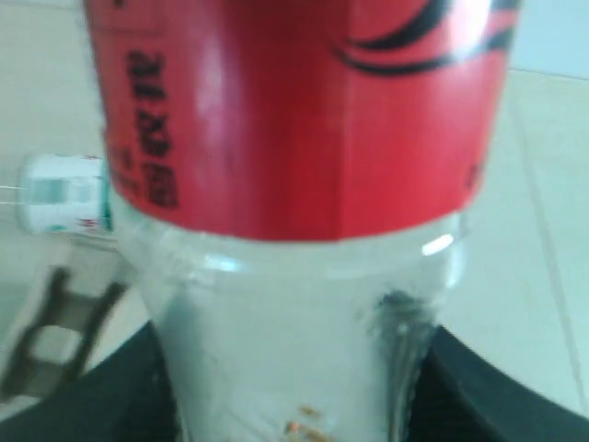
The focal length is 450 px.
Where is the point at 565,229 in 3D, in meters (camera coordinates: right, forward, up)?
(0.296, 0.498, -0.030)

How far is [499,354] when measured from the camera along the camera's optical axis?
420 mm

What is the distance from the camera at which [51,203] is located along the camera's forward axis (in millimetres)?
331

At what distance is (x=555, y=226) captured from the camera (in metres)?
0.496

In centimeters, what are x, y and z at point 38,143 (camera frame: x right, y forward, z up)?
(-22.9, 41.2, 5.3)

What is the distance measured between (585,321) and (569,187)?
6.10 inches

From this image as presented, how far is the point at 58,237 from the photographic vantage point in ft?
1.055

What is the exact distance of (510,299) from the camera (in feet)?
1.462

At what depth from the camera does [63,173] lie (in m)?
0.337

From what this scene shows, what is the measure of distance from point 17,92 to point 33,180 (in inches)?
5.98

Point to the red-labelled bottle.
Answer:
(304,121)

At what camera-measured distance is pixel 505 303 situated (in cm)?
44.3

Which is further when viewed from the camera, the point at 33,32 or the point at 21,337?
the point at 33,32

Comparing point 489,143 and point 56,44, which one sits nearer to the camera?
point 56,44

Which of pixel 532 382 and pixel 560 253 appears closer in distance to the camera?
pixel 532 382

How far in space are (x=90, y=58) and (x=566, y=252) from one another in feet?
1.749

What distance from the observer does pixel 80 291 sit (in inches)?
12.78

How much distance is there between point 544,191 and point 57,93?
0.522 m
